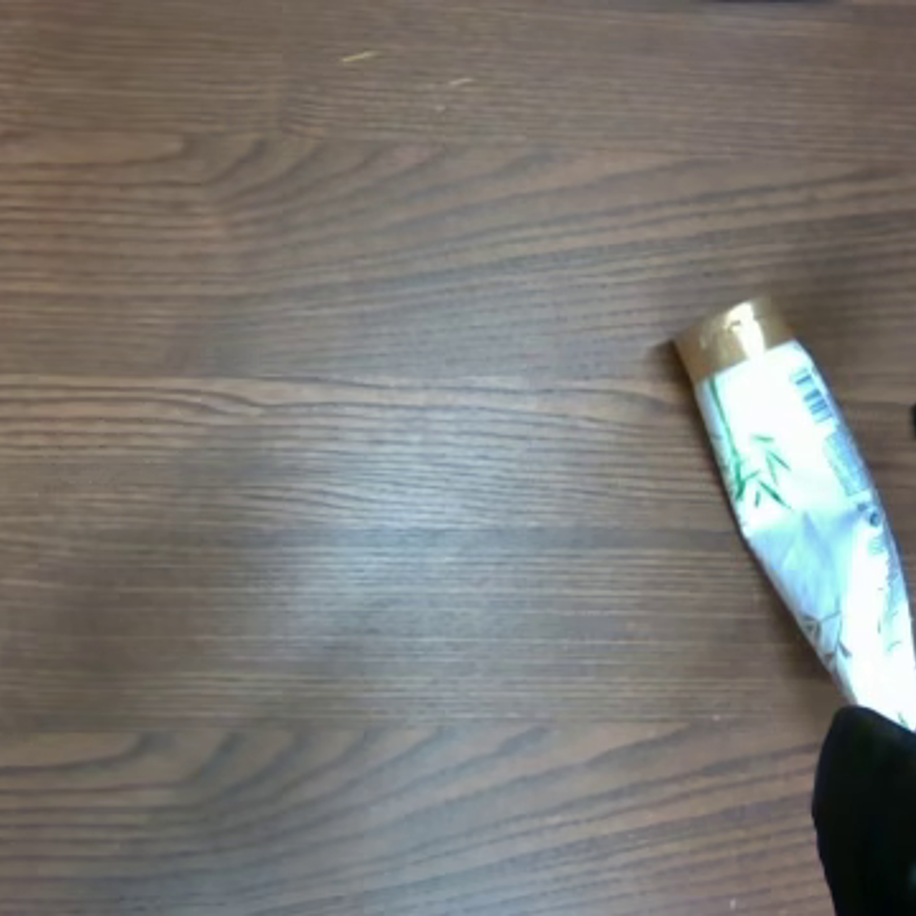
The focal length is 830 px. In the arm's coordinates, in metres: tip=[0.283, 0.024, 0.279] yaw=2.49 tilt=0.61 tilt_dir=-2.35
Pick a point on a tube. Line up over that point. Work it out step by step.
Tube: pixel (802, 494)
Where the gripper would land: (306, 628)
Gap right in the image ≈ 0.218 m
Gap up in the image ≈ 0.062 m
Image right, in the arm's axes = (cos(yaw), sin(yaw)) = (cos(2.49), sin(2.49)) = (-0.795, 0.606)
Image up, in the arm's axes = (-sin(yaw), cos(yaw)) = (-0.606, -0.795)
Move = gap right × image right + gap up × image up = 0.218 × (-0.795, 0.606) + 0.062 × (-0.606, -0.795) = (-0.211, 0.083) m
Goal = tip + move = (0.283, 0.024) + (-0.211, 0.083) = (0.072, 0.107) m
Length of the move = √((-0.211)² + 0.083²) = 0.227 m
Lined up before moving (within 0.02 m)? 0.227 ≥ 0.02, so no
